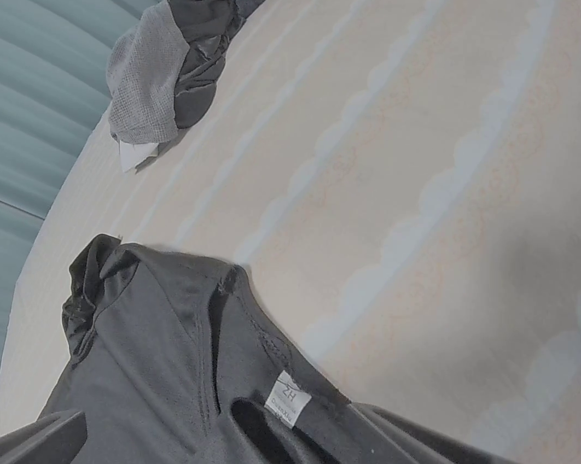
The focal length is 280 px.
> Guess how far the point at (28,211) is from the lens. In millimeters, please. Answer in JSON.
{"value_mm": 1134}
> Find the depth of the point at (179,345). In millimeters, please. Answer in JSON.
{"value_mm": 168}
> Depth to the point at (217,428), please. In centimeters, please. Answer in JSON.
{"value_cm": 12.3}
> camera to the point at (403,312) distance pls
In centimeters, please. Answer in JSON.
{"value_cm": 11.5}
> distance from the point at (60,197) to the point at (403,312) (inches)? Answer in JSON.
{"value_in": 46.8}
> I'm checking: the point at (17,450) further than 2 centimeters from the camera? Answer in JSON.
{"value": true}
